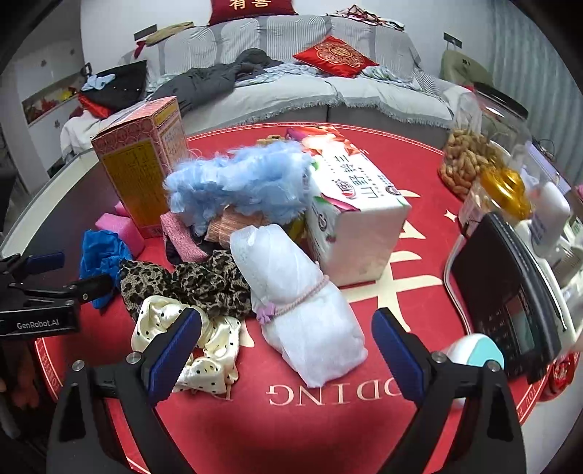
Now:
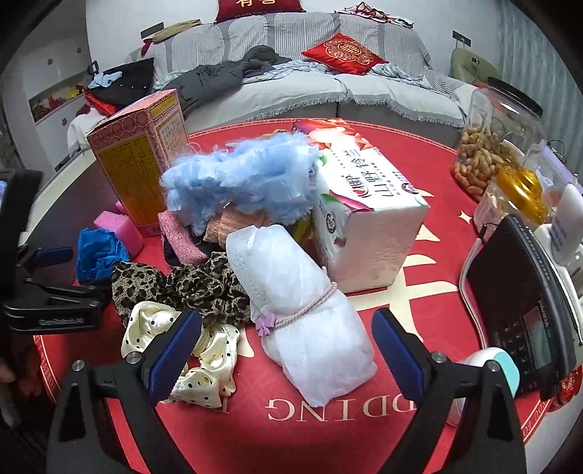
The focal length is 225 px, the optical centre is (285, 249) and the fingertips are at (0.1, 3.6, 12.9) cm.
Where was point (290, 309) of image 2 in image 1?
[288, 298]
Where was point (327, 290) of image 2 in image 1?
[320, 281]
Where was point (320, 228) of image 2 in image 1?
[312, 227]
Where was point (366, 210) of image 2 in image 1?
[353, 210]
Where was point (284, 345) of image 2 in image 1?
[283, 332]
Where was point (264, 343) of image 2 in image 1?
[264, 331]
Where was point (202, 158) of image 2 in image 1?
[204, 163]
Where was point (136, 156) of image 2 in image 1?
[139, 160]
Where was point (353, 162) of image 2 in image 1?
[342, 167]
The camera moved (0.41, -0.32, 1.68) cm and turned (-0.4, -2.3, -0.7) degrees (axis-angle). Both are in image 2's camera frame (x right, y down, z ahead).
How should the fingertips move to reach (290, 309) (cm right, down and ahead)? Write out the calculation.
Same point in image 1: (288, 298)
Lens distortion: small
Without the rotation = (288, 298) rotated by (0.4, 2.3, 0.7) degrees = (296, 297)
Parallax in y = 297 − 309 = -12 px
Pixels from centre = 297 − 249 = 48 px
Depth = (focal length × move down − pixels from centre × move ahead) / parallax = (225 × (-0.32) − 48 × 1.68) / (-12) = (-72 − 80.64) / (-12) = -152.64 / (-12) = 12.7 cm
Right of the camera = (x − centre x) × depth / focal length = (290 − 285) × 12.7 / 225 = 0.3 cm
Down from the camera = (y − centre y) × depth / focal length = (309 − 249) × 12.7 / 225 = 3.4 cm
Offset = (right, down, depth) − fingertips = (0.3, 3.4, 12.7) − (0.1, 3.6, 12.9) = (0.2, -0.2, -0.2) cm
Between the fingers? yes
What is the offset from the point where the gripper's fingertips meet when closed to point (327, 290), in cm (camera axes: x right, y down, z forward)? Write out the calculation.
Same point in image 1: (320, 281)
Lens distortion: small
Without the rotation = (320, 281) rotated by (0.4, 2.3, 0.7) degrees = (329, 280)
Parallax in y = 280 − 290 = -10 px
Pixels from centre = 280 − 249 = 31 px
Depth = (focal length × move down − pixels from centre × move ahead) / parallax = (225 × (-0.32) − 31 × 1.68) / (-10) = (-72 − 52.08) / (-10) = -124.08 / (-10) = 12.4 cm
Right of the camera = (x − centre x) × depth / focal length = (327 − 285) × 12.4 / 225 = 2.3 cm
Down from the camera = (y − centre y) × depth / focal length = (290 − 249) × 12.4 / 225 = 2.3 cm
Offset = (right, down, depth) − fingertips = (2.3, 2.3, 12.4) − (0.1, 3.6, 12.9) = (2.2, -1.3, -0.5) cm
Between the fingers? maybe
